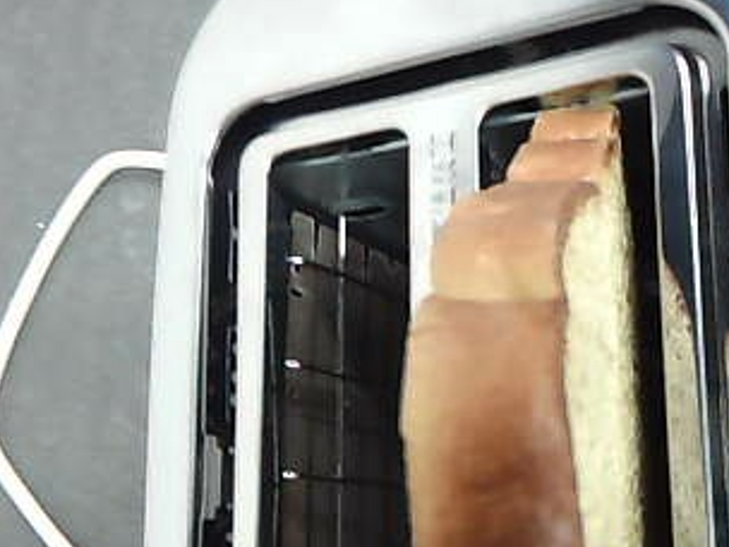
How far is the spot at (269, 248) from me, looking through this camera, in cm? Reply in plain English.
Close to 25.0 cm.
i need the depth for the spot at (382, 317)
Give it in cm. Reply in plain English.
That's 28.1 cm.
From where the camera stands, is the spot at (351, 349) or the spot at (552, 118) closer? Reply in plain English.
The spot at (552, 118).
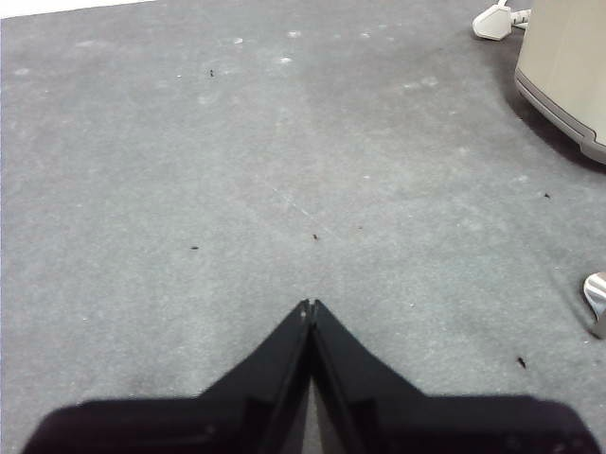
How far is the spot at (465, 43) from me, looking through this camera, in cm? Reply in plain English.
Close to 45.0 cm.
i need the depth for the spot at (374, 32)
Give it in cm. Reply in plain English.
That's 48.8 cm.
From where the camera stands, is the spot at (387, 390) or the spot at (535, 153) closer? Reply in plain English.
The spot at (387, 390).
